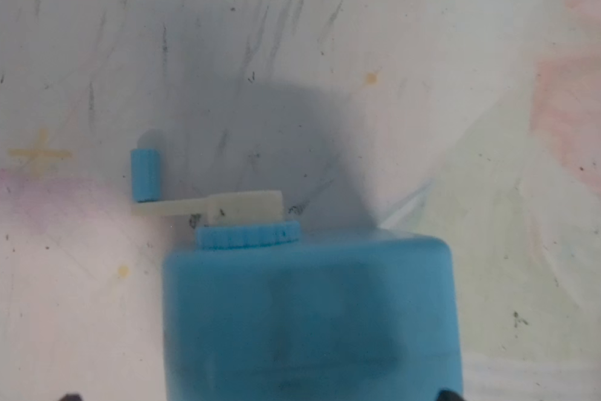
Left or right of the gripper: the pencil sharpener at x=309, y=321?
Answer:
Right.
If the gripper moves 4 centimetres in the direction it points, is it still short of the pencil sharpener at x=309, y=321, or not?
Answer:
Nope.
